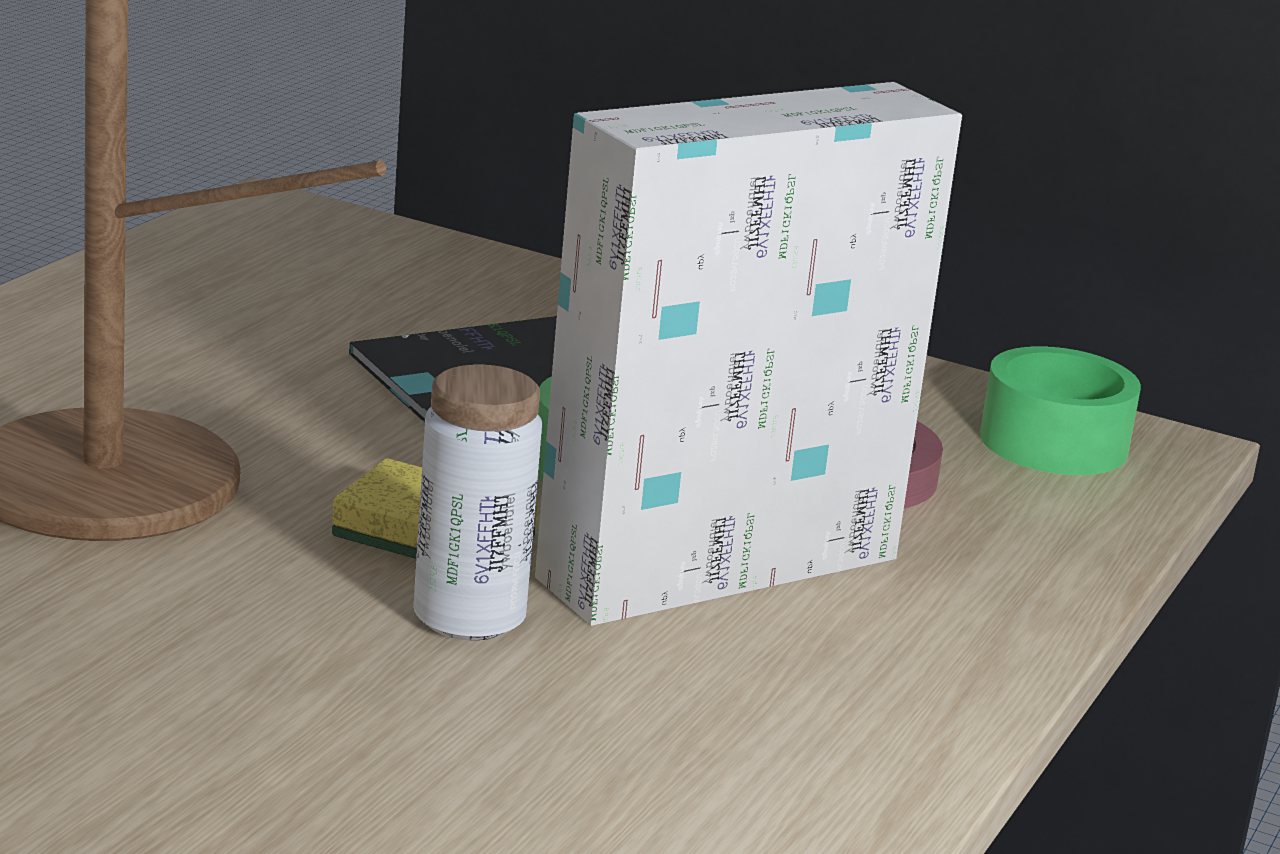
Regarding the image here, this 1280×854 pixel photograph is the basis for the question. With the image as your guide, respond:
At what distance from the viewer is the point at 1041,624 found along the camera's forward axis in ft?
4.729

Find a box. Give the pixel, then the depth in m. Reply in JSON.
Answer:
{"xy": [739, 342], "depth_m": 1.367}

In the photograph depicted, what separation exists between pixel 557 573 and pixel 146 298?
1.586ft

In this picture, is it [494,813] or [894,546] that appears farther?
[894,546]

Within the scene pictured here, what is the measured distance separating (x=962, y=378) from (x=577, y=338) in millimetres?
479

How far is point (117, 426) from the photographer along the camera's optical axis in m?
1.475

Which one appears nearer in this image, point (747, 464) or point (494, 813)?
point (494, 813)

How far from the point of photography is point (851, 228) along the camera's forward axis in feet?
4.521

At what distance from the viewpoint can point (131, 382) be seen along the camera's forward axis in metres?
1.629

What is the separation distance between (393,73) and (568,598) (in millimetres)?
3988

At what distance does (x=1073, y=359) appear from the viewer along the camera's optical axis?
1.691 metres

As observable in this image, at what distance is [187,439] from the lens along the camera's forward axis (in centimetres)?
152.7

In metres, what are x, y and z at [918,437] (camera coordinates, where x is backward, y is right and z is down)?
(-1.604, 0.174, 0.007)

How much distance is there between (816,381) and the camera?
4.621 ft

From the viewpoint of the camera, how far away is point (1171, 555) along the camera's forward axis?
1538 mm

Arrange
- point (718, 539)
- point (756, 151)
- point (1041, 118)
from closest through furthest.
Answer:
point (756, 151) < point (718, 539) < point (1041, 118)

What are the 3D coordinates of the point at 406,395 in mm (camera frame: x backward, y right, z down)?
(-1637, -149, -20)

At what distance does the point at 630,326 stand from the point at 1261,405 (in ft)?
2.585
